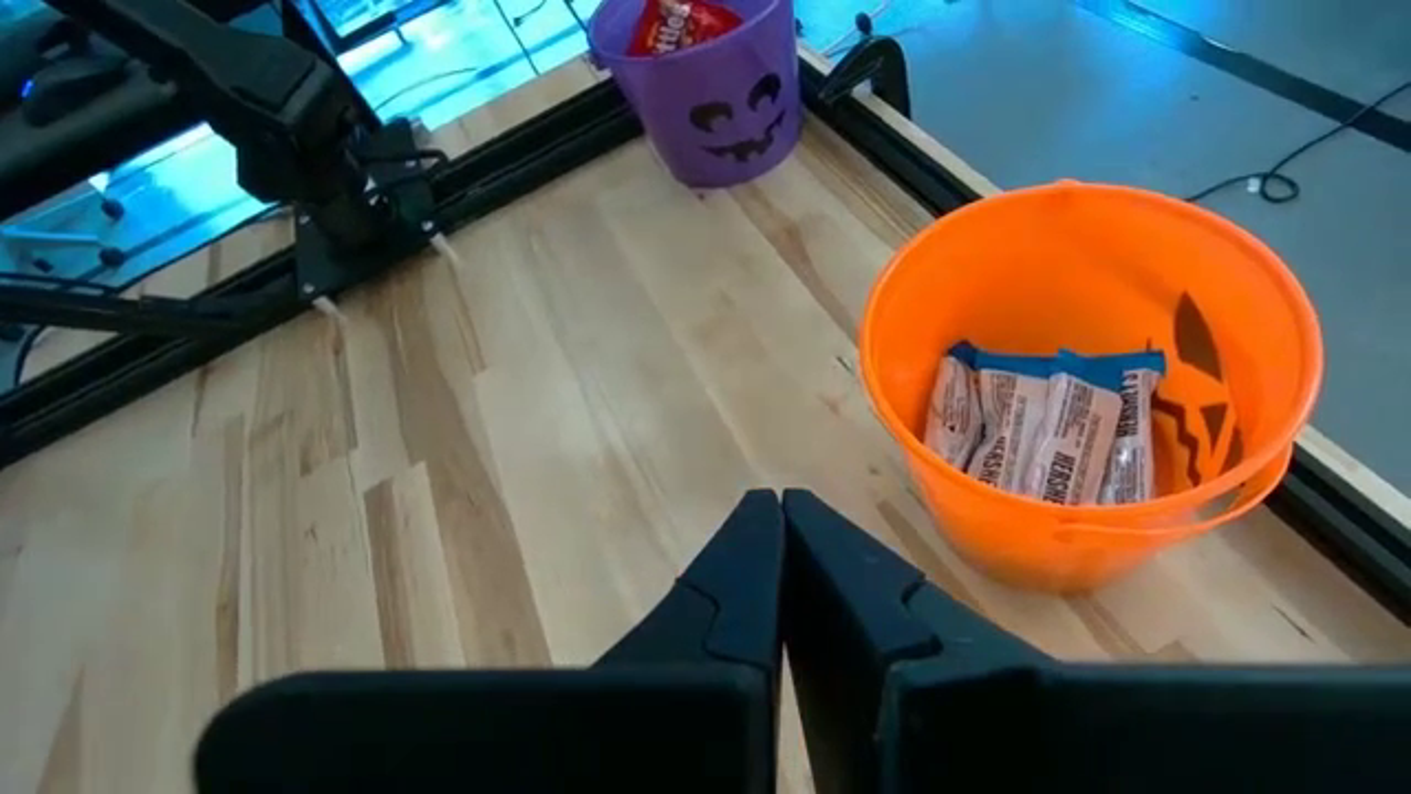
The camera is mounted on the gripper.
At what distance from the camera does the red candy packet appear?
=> 18.9 in
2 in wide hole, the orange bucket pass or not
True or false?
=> false
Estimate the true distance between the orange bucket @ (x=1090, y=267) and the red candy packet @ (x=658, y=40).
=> 12.7 in
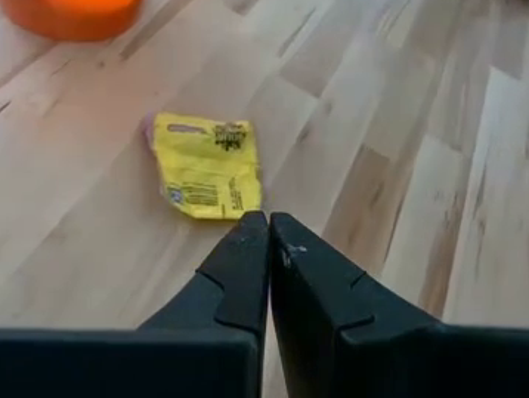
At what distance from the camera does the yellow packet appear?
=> 12.1 in
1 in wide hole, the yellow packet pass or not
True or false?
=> false
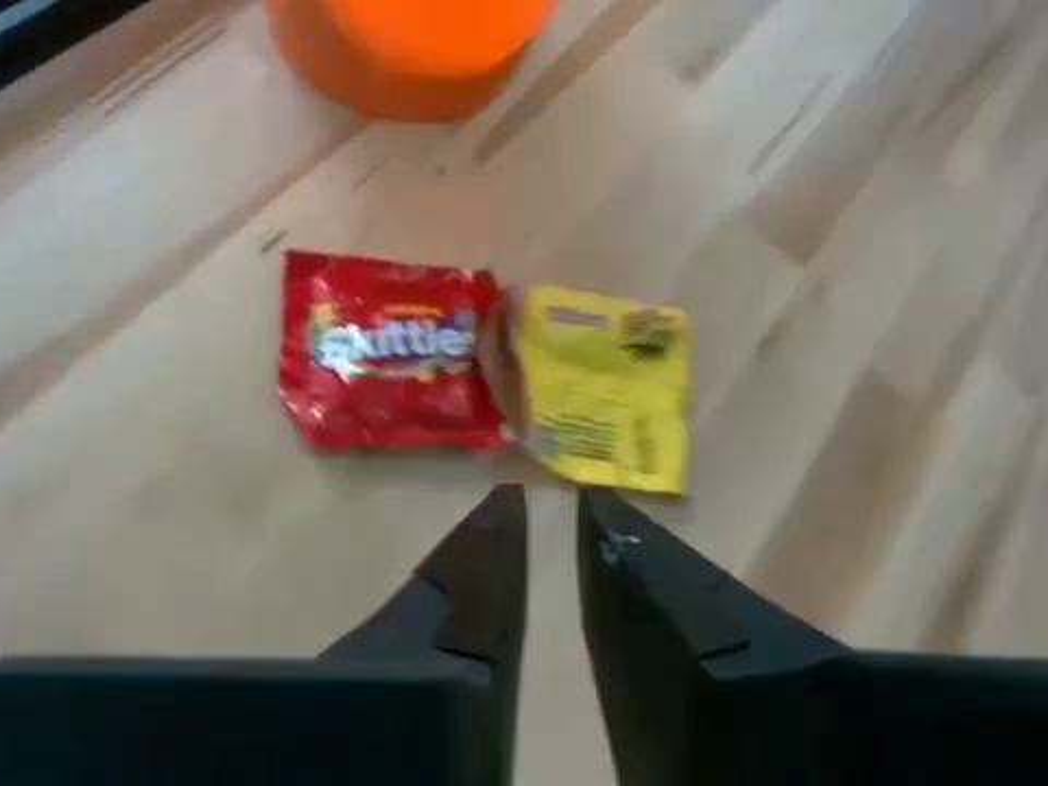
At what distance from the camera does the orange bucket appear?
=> 9.9 in
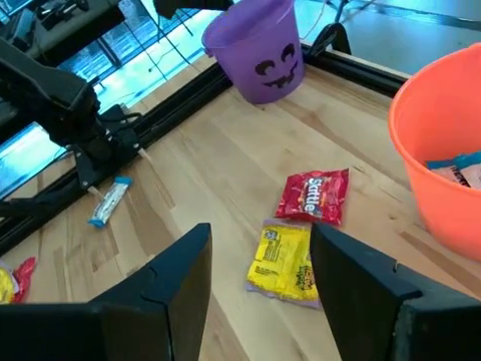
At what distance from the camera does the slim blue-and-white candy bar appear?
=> 19.6 in
